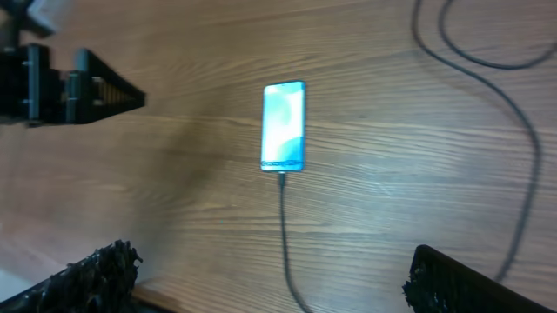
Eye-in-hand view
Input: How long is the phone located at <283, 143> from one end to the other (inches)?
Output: 6.2
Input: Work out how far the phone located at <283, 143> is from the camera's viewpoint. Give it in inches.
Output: 18.9
